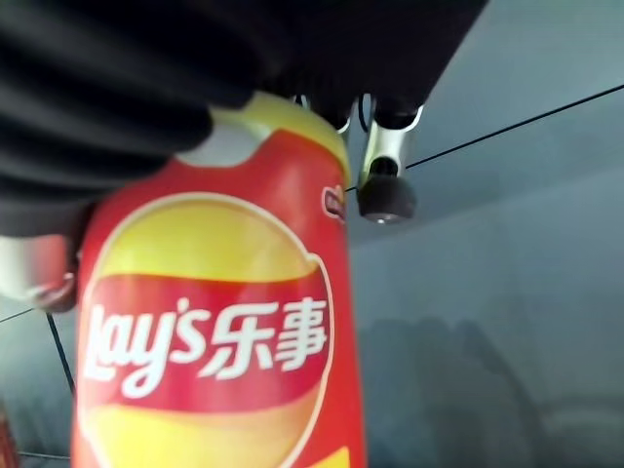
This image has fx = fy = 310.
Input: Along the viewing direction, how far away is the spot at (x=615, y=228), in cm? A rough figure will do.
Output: Its depth is about 18cm.
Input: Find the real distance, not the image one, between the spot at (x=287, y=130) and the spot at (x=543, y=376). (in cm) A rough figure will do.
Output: Just about 25cm.
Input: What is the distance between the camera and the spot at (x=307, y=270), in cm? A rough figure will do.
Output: Depth: 6cm.
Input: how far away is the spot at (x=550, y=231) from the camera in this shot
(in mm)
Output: Depth: 194mm.
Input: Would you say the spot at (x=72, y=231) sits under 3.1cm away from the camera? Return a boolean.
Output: False
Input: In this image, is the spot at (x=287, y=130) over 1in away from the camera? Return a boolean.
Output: True
